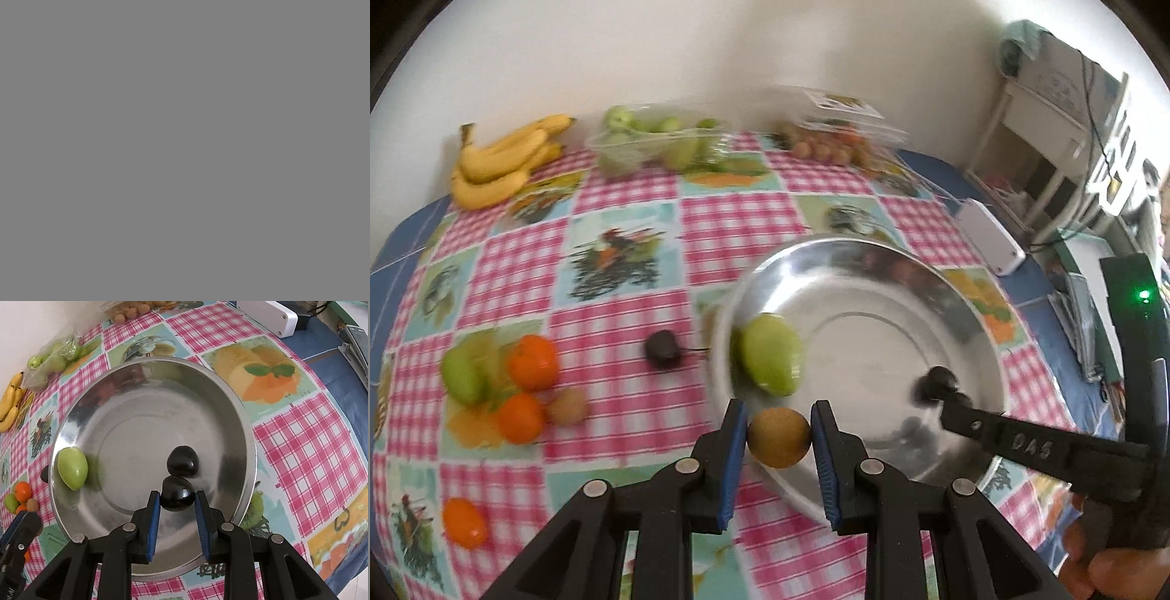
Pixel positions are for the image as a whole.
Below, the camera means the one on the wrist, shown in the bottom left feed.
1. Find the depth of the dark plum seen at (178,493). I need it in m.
Roughly 0.113 meters
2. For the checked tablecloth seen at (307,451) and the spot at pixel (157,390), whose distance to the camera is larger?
The spot at pixel (157,390)
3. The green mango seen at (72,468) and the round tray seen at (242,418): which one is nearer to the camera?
The round tray
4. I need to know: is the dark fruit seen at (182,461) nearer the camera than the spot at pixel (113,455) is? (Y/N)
Y
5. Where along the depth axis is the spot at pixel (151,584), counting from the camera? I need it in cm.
Roughly 13.0 centimeters
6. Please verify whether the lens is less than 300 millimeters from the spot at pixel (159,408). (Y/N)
Y
